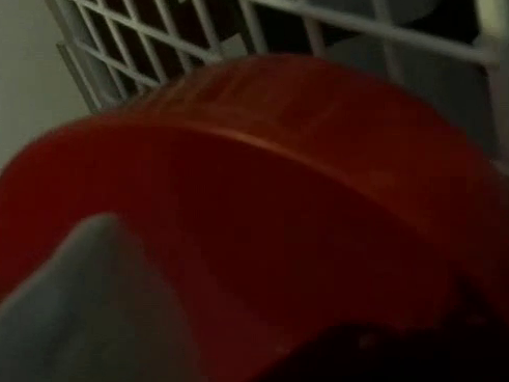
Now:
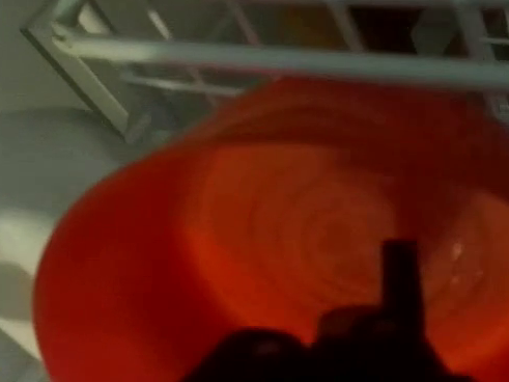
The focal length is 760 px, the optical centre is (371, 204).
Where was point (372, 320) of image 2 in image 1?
on the gripper
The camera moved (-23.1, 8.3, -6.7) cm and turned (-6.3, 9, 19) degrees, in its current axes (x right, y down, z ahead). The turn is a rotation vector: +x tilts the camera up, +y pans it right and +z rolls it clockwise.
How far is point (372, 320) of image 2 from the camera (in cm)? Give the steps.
Match in image 1: it moves with the camera, so can't triangulate
Depth ≈ 12.5 cm
